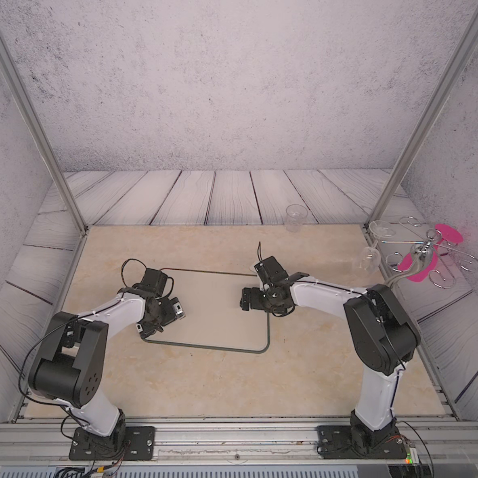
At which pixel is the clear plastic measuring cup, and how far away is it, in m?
(296, 213), 1.221 m
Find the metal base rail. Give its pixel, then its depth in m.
(431, 440), 0.757 m
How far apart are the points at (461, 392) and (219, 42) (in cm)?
113.9
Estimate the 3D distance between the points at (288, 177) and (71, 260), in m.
0.884
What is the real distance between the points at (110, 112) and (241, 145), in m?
0.421
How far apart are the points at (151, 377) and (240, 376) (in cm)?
24.8
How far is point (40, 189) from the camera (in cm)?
99.2
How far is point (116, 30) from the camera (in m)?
0.772
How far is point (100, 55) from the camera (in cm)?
81.4
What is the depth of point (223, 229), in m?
1.239
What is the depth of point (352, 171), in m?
1.085
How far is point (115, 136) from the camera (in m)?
0.989
